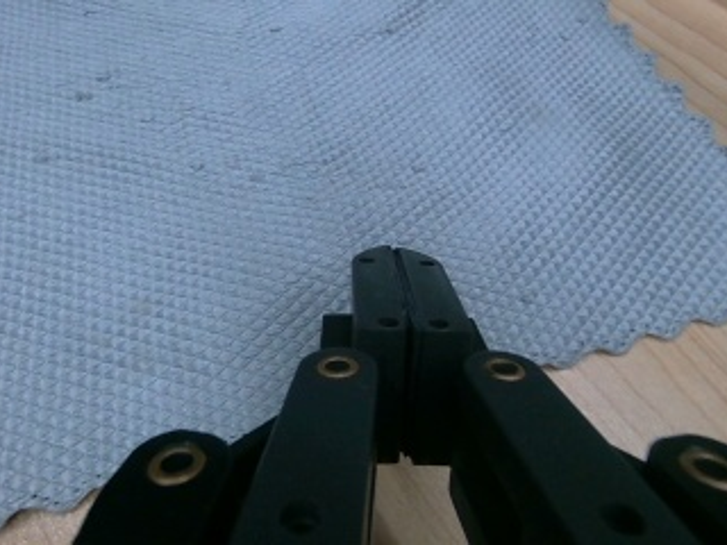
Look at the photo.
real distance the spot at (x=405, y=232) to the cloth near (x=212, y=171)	6 cm
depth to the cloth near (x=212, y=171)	13 cm
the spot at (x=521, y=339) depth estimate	11 cm
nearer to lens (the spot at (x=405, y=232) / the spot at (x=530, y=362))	The spot at (x=530, y=362)
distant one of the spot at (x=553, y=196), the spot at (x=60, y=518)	The spot at (x=553, y=196)
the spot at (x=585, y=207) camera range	13 cm
